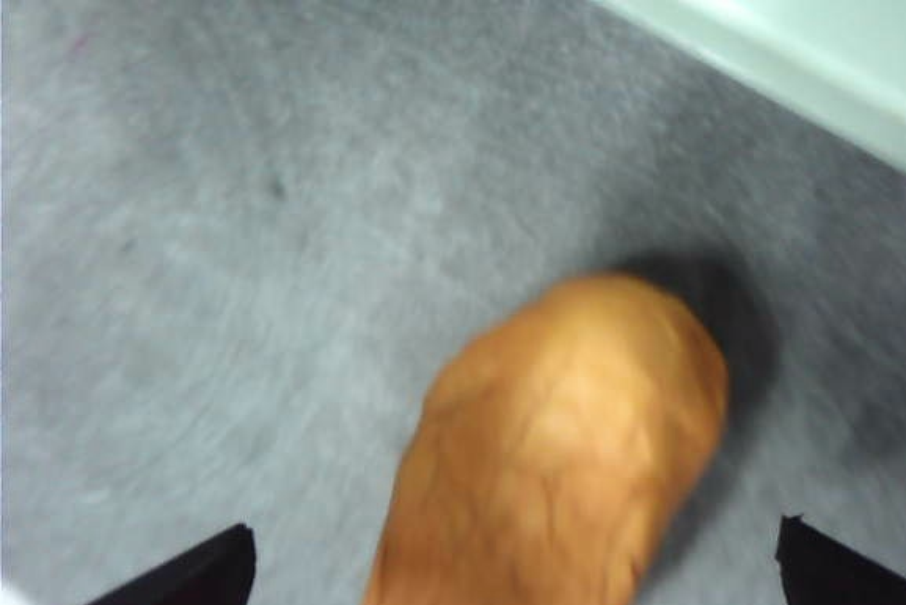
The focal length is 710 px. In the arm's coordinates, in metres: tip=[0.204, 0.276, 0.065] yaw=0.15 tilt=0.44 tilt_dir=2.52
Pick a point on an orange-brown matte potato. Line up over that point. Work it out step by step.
Orange-brown matte potato: at (570, 428)
Going straight down, the gripper lands at: (520, 545)
Offset right in the image ≈ 0.011 m
Offset up in the image ≈ 0.023 m
Image right, in the arm's axes = (cos(yaw), sin(yaw)) = (cos(0.15), sin(0.15)) = (0.989, 0.149)
Image up, in the arm's axes = (-sin(yaw), cos(yaw)) = (-0.149, 0.989)
Move = offset right × image right + offset up × image up = 0.011 × (0.989, 0.149) + 0.023 × (-0.149, 0.989) = (0.007, 0.024) m
New position = tip + move = (0.204, 0.276) + (0.007, 0.024) = (0.211, 0.300) m
Length of the move = √(0.007² + 0.024²) = 0.025 m
Lined up before the move (within 0.02 m)? 0.025 ≥ 0.02, so no
